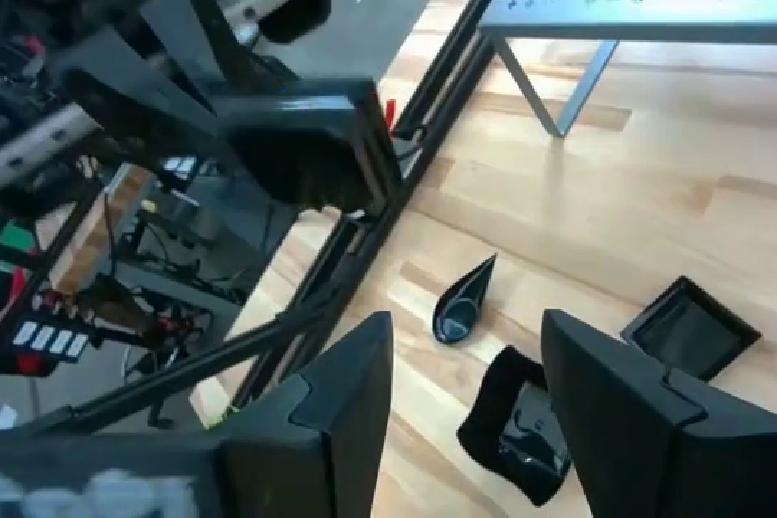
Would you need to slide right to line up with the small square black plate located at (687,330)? Yep.
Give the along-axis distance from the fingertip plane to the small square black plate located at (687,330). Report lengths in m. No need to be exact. Around 0.19 meters forward.
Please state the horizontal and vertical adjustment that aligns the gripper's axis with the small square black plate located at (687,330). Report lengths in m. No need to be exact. Move 0.17 meters right and 0.11 meters down.
